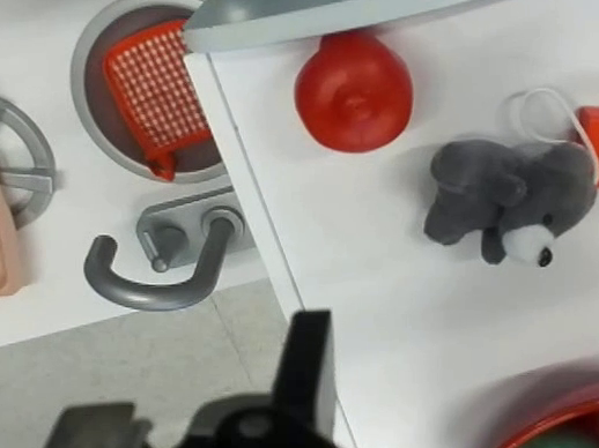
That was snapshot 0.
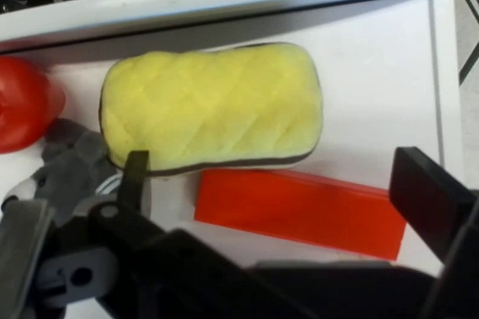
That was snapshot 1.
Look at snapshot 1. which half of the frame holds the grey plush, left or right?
left
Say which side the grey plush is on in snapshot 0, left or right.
right
